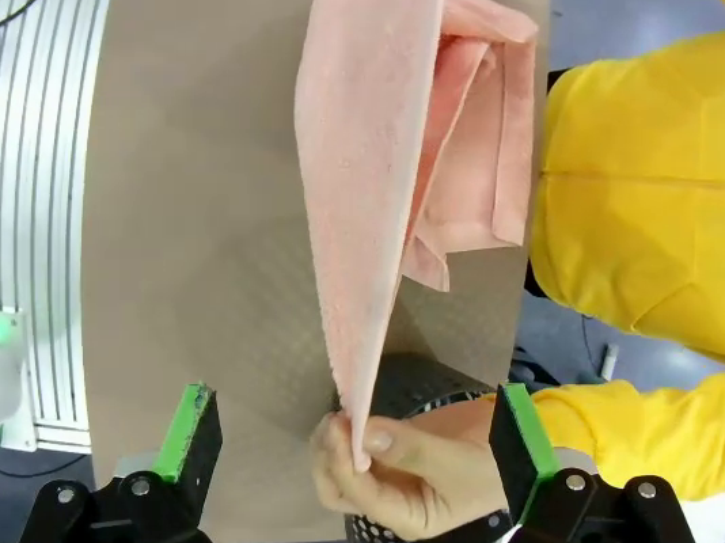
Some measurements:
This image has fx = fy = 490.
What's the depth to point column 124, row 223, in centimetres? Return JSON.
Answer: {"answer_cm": 52.4}
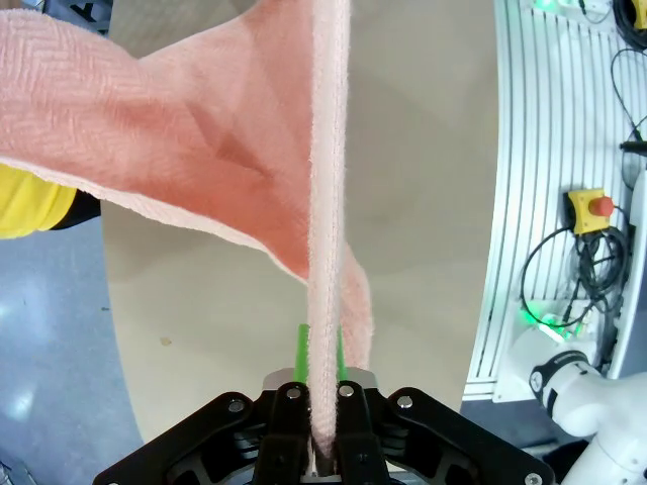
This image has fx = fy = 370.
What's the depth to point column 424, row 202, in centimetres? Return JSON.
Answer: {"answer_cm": 48.9}
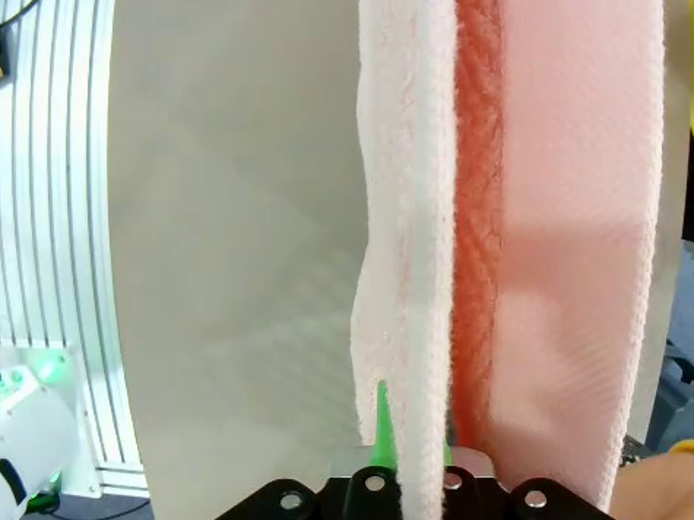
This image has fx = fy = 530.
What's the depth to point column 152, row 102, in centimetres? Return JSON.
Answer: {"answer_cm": 46.0}
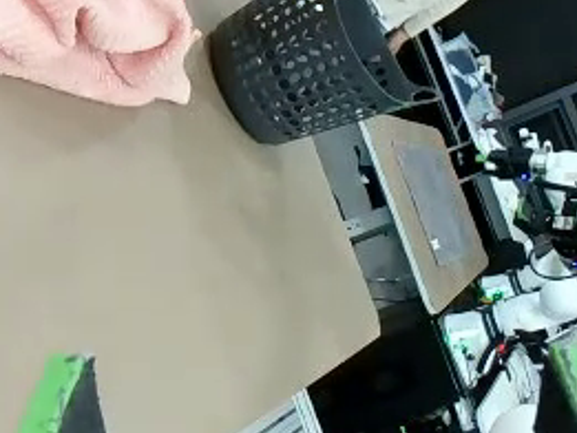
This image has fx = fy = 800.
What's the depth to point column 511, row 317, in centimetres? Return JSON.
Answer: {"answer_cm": 216.0}
